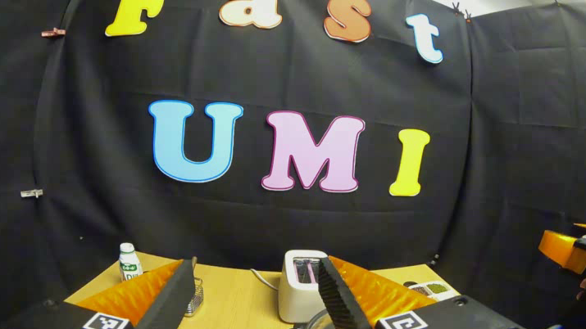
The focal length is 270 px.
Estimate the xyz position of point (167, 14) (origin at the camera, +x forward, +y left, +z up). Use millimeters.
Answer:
(753, 458, 645)

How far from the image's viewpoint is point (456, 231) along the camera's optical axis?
1.038m

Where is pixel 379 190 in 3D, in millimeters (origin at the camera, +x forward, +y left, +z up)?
(985, -341, -118)

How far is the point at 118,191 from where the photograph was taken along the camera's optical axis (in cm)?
79.6

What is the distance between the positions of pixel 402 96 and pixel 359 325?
1.023m

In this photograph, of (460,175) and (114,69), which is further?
(460,175)

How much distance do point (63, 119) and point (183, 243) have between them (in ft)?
2.430

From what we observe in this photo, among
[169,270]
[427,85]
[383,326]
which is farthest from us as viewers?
[427,85]

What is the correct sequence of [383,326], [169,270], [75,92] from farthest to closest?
[75,92] → [169,270] → [383,326]

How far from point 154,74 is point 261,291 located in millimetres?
917

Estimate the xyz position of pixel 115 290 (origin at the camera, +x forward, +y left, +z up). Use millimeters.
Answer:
(90, 80, -71)

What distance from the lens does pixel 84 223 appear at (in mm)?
767

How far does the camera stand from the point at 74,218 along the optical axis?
0.748 m

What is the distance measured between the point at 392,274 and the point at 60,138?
4.654ft

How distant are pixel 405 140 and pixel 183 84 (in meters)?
0.870

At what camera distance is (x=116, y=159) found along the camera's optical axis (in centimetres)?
78.9

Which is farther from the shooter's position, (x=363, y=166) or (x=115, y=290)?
(x=363, y=166)

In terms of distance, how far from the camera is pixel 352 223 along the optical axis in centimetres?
98.1

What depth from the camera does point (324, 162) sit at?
36.66 inches

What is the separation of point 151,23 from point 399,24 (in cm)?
100.9

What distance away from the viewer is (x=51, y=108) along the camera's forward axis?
0.675 m

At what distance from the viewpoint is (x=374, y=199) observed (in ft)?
3.232

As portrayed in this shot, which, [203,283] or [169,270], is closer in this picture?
[169,270]
